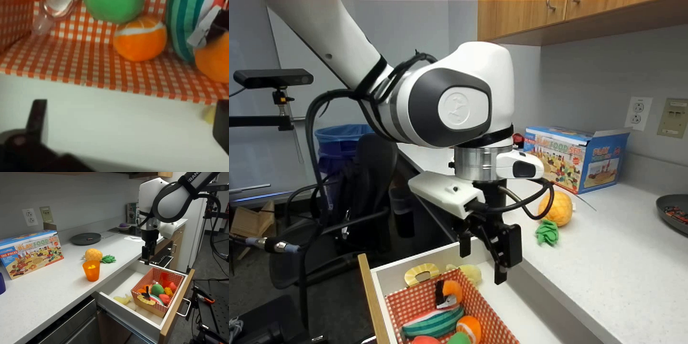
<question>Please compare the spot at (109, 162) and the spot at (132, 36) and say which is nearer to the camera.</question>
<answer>spot at (132, 36)</answer>
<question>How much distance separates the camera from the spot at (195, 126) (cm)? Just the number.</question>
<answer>40.4</answer>
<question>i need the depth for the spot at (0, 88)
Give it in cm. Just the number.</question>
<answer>38.0</answer>
